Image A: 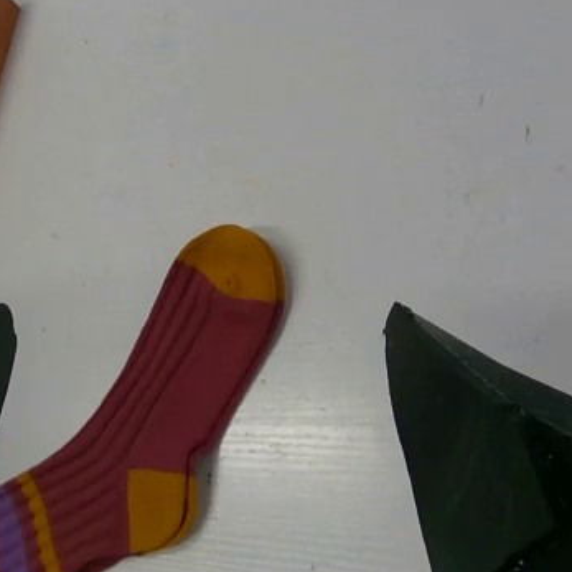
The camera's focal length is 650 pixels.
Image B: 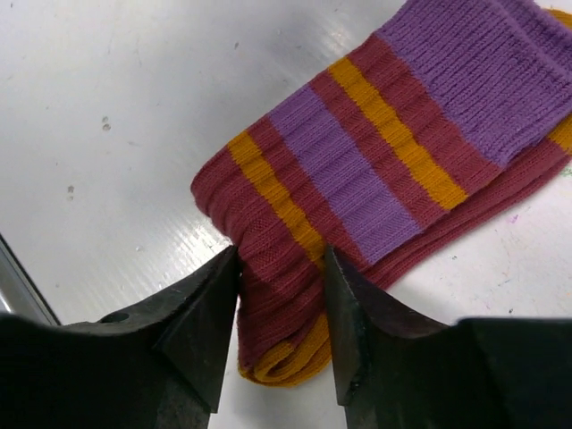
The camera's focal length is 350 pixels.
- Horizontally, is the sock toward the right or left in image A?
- left
